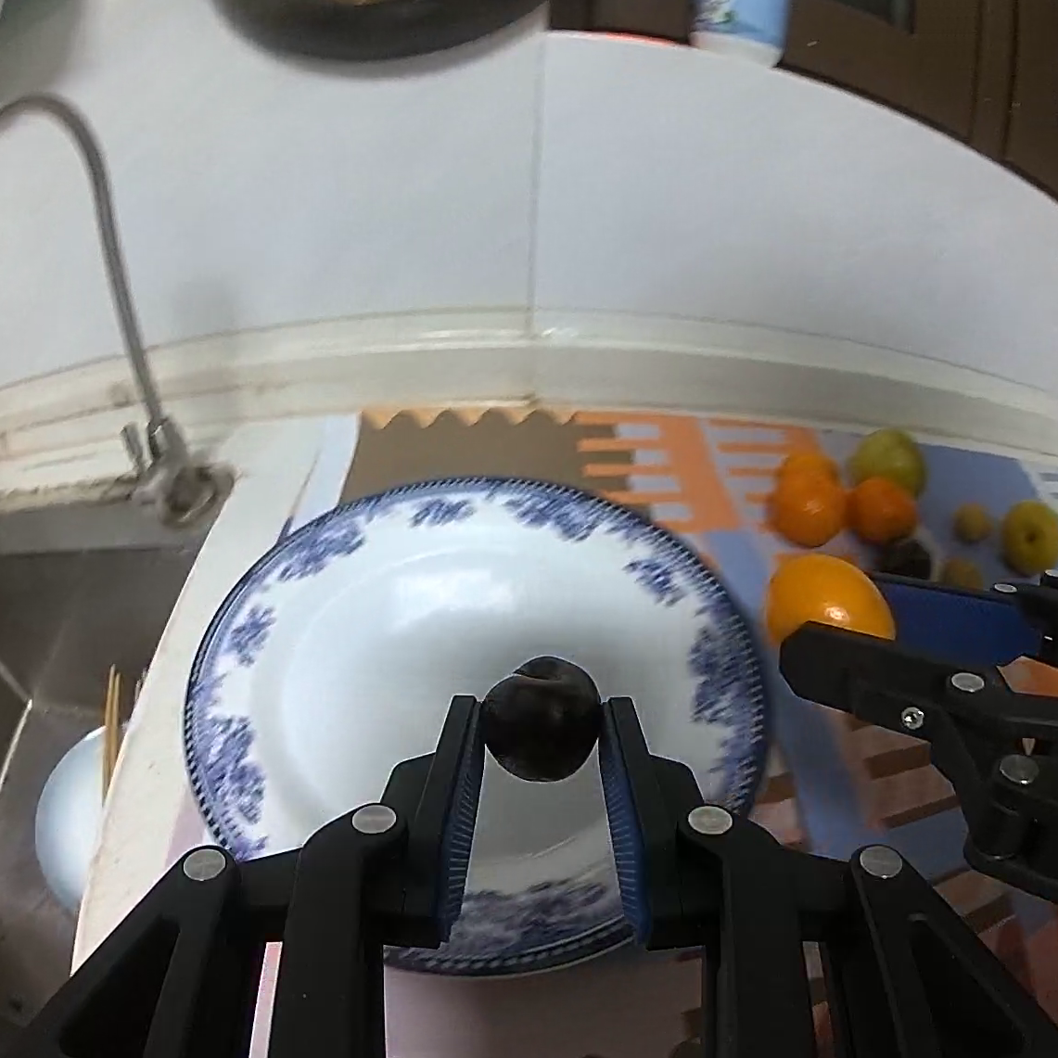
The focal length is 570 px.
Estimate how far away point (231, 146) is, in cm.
23.3
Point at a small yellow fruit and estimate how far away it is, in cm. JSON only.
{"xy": [1028, 539], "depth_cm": 25.3}
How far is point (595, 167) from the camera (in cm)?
27.2
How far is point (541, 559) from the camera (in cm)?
25.3
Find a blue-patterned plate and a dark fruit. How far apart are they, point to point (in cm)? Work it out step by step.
Blue-patterned plate: at (420, 593), depth ~ 23.7 cm
Dark fruit: at (544, 715), depth ~ 11.4 cm
Gap in the image plane ~ 5.5 cm
Depth gap = 23.7 - 11.4 = 12.3 cm
Total distance = sqrt(gap in the image plane**2 + depth gap**2) = sqrt(5.5**2 + 12.3**2) = 13.5 cm
